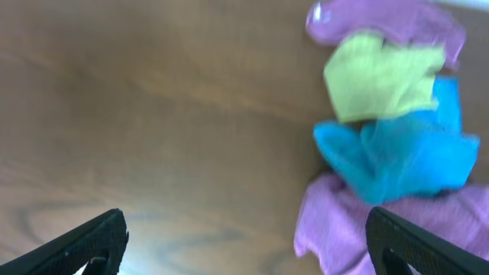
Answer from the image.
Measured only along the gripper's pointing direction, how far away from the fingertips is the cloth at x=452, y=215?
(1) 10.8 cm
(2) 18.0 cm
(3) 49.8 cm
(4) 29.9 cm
(2)
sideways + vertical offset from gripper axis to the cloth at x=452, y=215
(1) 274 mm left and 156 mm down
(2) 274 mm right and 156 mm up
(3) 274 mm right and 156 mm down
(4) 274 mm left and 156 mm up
(3)
